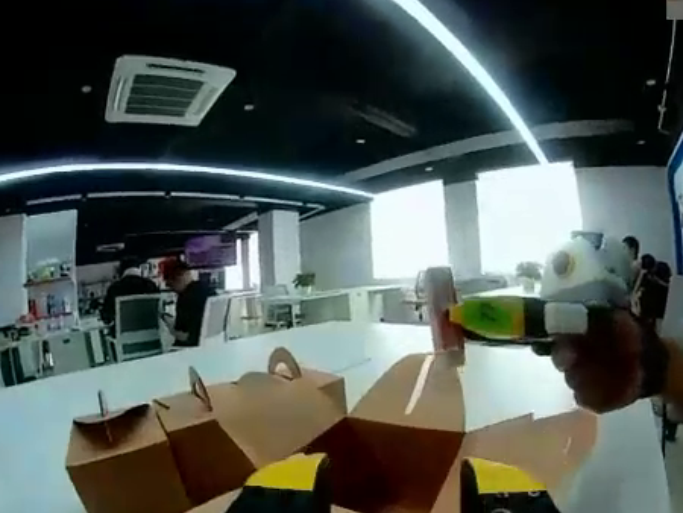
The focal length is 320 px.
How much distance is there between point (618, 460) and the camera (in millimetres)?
173

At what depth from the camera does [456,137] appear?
3.668 m

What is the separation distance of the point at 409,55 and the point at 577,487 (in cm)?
272.1

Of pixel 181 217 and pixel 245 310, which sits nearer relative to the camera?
pixel 245 310

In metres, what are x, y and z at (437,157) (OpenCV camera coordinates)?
(1.204, -1.337, 3.929)

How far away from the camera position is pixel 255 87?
7.954ft

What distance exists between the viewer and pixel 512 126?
3.204 m

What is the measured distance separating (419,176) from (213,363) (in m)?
4.748

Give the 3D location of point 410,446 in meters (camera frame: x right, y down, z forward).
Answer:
(0.047, 0.136, 0.197)

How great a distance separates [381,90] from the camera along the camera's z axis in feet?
8.799

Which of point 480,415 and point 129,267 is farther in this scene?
point 129,267

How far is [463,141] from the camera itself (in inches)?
143.45

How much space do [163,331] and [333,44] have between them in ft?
8.468

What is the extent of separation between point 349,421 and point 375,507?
77mm

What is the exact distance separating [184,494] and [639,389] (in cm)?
39.1

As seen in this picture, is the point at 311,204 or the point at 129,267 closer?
the point at 129,267

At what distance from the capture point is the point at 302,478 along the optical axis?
81mm

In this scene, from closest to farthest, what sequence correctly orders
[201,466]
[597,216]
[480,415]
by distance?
[201,466], [480,415], [597,216]

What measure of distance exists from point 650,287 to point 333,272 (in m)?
5.091

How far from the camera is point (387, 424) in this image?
0.208 metres

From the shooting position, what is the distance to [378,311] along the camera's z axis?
4.608 metres

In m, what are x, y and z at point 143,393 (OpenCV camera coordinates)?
(-0.406, 0.244, 0.505)

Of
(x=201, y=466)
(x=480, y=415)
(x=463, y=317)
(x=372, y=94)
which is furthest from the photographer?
(x=372, y=94)
